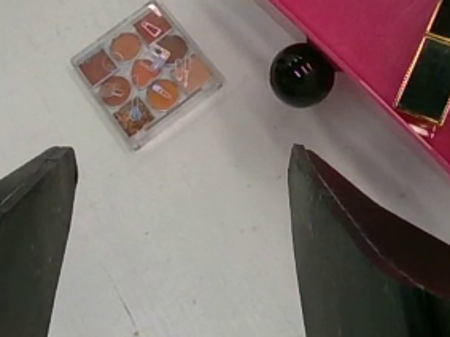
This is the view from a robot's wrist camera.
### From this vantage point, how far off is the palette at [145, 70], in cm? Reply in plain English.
The palette at [145, 70] has a depth from the camera of 37.7 centimetres.

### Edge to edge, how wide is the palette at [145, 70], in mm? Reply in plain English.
The real width of the palette at [145, 70] is roughly 69 millimetres.

